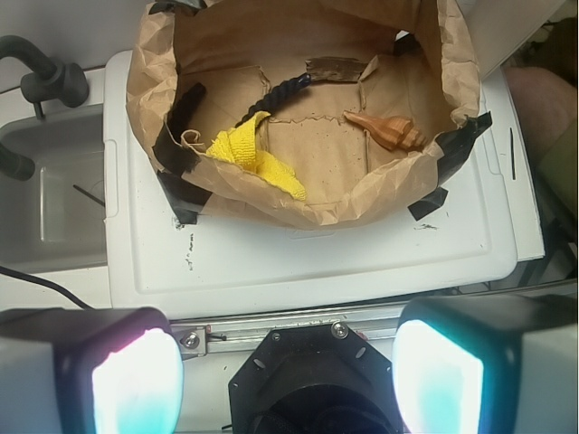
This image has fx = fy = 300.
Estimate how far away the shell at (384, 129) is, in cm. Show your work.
Physical size ≈ 2.8 cm
Edges: (383, 147), (385, 117)
Apparent size = √((385 − 383)² + (147 − 117)²) = 30 px
Depth = focal length × physical size ÷ apparent size = 300 × 2.8 ÷ 30 = 28.0 cm
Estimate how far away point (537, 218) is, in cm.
30.0
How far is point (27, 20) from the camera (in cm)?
28.3
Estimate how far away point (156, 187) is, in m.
0.302
